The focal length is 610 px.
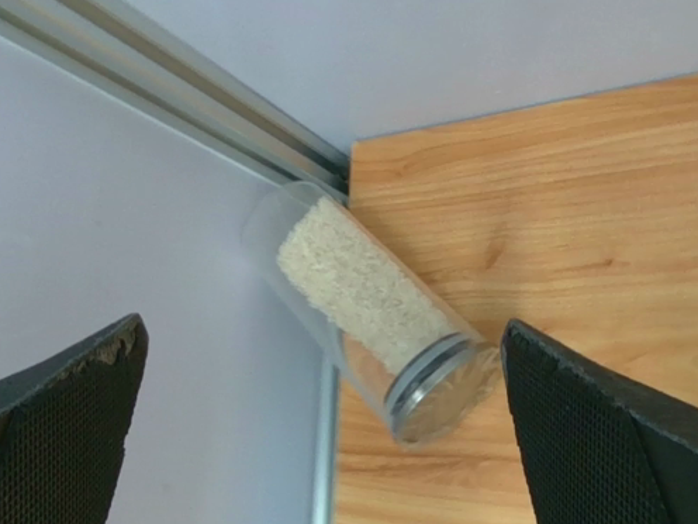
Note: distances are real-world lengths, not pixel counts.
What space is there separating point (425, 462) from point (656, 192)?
0.185 m

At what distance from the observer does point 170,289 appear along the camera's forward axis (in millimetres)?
318

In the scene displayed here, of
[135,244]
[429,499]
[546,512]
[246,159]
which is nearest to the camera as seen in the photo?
[546,512]

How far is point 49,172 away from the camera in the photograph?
0.267 meters

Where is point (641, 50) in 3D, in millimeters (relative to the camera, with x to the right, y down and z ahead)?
(140, -102, 294)

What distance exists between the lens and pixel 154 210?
315mm

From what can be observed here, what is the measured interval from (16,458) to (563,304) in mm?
280

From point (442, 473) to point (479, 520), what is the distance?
2.9 cm

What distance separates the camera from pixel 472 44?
0.297 metres

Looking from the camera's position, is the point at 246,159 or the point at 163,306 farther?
the point at 246,159

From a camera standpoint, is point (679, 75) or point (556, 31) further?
point (679, 75)

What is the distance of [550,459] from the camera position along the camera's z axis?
0.387 ft

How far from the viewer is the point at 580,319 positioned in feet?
1.021

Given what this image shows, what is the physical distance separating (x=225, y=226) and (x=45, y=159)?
0.115 m

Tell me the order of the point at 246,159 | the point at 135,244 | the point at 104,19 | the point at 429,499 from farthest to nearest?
the point at 246,159
the point at 429,499
the point at 135,244
the point at 104,19

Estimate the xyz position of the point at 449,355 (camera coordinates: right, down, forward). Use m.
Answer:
(0.045, 0.042, 0.277)

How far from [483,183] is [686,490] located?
290 mm

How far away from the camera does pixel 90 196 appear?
283mm

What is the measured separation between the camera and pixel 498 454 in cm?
31.7

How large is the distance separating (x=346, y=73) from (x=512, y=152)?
0.105 meters

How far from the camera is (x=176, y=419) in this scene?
31.3 cm

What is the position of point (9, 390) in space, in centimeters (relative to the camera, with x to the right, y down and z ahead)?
(-5.4, 2.1, 9.5)

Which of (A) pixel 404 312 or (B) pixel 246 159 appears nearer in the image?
(A) pixel 404 312
